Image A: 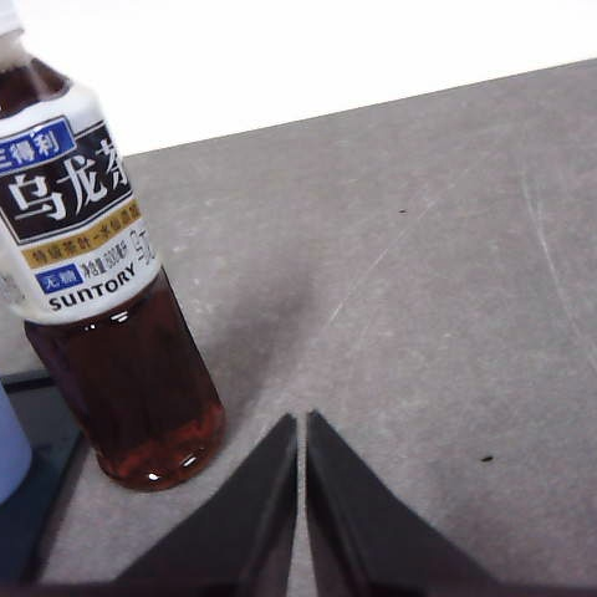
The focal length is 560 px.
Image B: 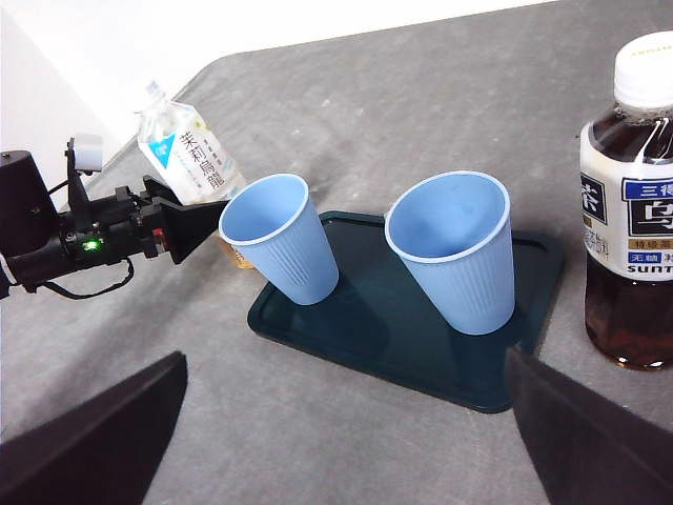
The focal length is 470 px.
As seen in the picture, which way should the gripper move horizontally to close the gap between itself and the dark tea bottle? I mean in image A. left
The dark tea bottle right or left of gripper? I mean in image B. right
